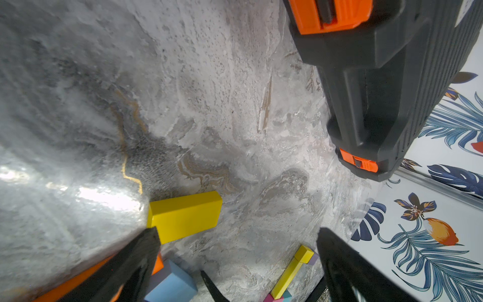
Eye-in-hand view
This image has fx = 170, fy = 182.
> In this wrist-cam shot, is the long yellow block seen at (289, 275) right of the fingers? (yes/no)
Yes
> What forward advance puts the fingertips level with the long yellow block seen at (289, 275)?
14.1 centimetres
